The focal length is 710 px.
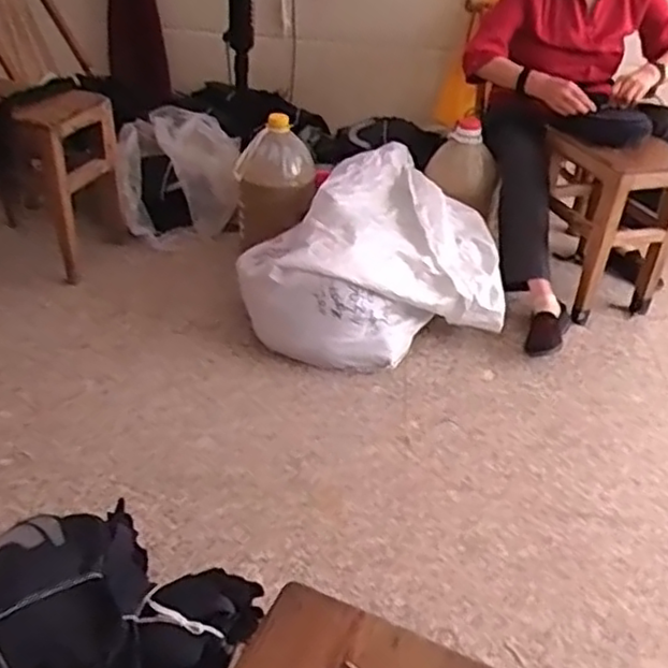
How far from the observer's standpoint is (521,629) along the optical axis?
107.1 cm

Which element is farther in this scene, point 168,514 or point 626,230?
point 626,230

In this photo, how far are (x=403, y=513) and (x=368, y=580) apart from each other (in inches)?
5.85

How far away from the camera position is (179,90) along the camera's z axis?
2.164 m

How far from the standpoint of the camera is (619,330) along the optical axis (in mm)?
1729

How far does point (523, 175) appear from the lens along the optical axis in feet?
5.826

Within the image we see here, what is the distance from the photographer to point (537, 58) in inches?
69.85

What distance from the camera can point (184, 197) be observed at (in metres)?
1.795

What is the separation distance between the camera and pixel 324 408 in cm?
143.5

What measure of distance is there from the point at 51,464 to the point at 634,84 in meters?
1.484

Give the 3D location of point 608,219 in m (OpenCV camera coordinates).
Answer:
(0.611, -0.255, 1.590)

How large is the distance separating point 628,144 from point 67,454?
4.228 ft

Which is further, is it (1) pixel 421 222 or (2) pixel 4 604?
(1) pixel 421 222

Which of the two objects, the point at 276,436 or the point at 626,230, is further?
the point at 626,230

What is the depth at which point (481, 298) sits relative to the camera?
1532 mm

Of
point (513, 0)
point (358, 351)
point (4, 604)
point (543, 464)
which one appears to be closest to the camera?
point (4, 604)

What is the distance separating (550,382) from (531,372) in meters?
0.048

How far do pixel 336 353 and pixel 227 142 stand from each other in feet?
2.193

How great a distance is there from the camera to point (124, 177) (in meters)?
1.744

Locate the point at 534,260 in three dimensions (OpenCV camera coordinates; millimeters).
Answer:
(489, -180, 1743)

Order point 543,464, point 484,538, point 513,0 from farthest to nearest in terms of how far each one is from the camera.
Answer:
1. point 513,0
2. point 543,464
3. point 484,538

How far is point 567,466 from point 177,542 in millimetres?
723

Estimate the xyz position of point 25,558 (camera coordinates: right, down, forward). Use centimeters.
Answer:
(-37.1, 27.1, 85.8)
